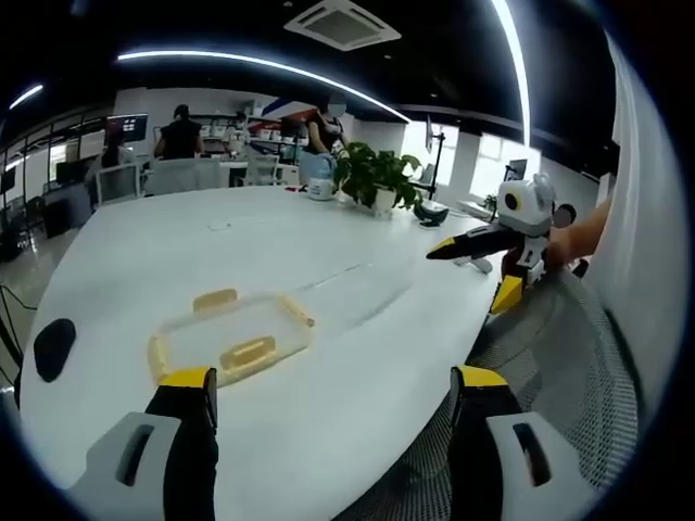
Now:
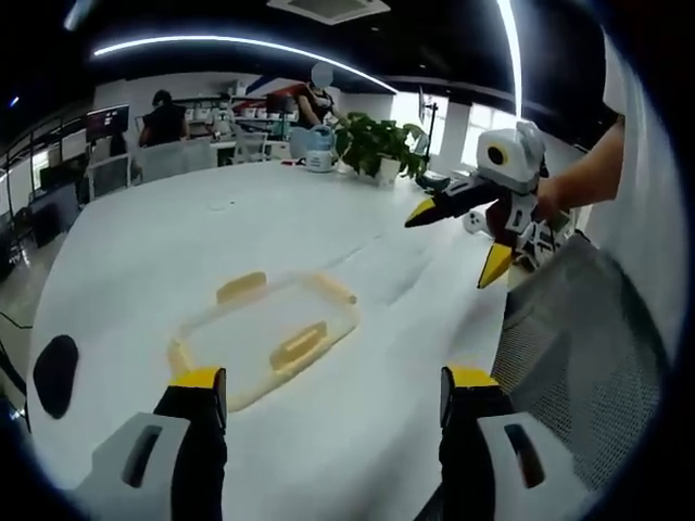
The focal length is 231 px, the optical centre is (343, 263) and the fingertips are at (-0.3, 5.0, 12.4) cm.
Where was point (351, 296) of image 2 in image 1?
[308, 319]
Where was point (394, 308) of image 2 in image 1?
[351, 334]
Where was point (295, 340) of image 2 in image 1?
[243, 347]
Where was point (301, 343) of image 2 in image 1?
[247, 351]
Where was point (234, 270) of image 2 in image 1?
[215, 285]
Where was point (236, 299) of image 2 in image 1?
[210, 309]
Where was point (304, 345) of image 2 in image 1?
[251, 353]
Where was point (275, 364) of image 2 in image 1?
[225, 364]
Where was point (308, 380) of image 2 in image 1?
[252, 384]
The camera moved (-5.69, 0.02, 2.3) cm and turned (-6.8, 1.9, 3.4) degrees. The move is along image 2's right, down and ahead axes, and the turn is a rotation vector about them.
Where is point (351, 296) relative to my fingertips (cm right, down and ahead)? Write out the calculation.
Match in image 1: (308, 319)
Lens distortion: small
Without the rotation = (308, 319) rotated by (6.8, -1.9, -3.4) degrees = (304, 293)
Shift in x = 304 − 351 = -47 px
Pixels from centre = 304 − 343 = -39 px
Depth = (focal length × move right − pixels from centre × move ahead) ÷ shift = (231 × (-5.69) − (-39) × 2.3) ÷ (-47) = (-1314.39 − (-89.7)) ÷ (-47) = -1224.69 ÷ (-47) = 26.1 cm
Right of the camera = (x − centre x) × depth ÷ focal length = (351 − 343) × 26.1 ÷ 231 = 0.9 cm
Down from the camera = (y − centre y) × depth ÷ focal length = (296 − 263) × 26.1 ÷ 231 = 3.7 cm
From the fingertips = (right, down, depth) − fingertips = (0.9, 3.7, 26.1) − (-0.3, 5.0, 12.4) = (1.2, -1.3, 13.7) cm
If I closed now, would that point be between the fingertips? no
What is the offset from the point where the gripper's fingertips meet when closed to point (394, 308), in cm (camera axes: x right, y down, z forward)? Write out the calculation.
Match in image 1: (351, 334)
Lens distortion: small
Without the rotation = (351, 334) rotated by (6.8, -1.9, -3.4) degrees = (346, 305)
Shift in x = 346 − 394 = -48 px
Pixels from centre = 346 − 343 = 3 px
Depth = (focal length × move right − pixels from centre × move ahead) ÷ shift = (231 × (-5.69) − 3 × 2.3) ÷ (-48) = (-1314.39 − 6.9) ÷ (-48) = -1321.29 ÷ (-48) = 27.5 cm
Right of the camera ≈ 6.4 cm
Down from the camera ≈ 5.6 cm
From the fingertips = (right, down, depth) − fingertips = (6.4, 5.6, 27.5) − (-0.3, 5.0, 12.4) = (6.7, 0.6, 15.1) cm
If I closed now, would that point be between the fingertips? no
